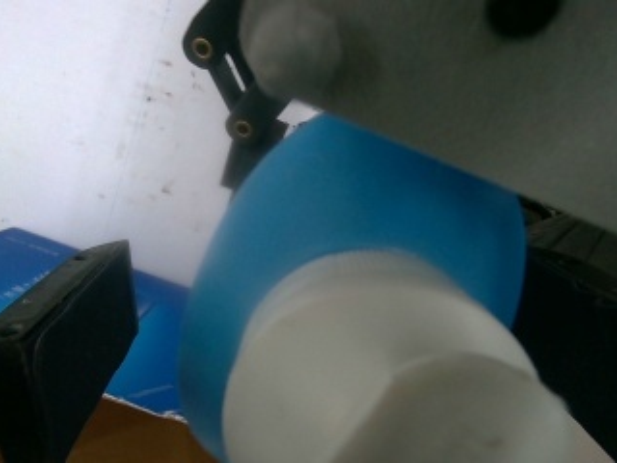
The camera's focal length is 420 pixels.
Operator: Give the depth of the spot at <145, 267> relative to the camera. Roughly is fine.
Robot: 37 cm
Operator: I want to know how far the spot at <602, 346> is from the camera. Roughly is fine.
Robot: 7 cm
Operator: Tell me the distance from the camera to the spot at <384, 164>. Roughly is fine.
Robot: 9 cm
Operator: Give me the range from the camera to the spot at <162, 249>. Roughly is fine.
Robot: 37 cm
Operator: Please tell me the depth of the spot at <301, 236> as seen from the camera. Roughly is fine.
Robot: 9 cm
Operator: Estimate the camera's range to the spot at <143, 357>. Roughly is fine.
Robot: 26 cm
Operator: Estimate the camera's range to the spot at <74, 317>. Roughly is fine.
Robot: 7 cm
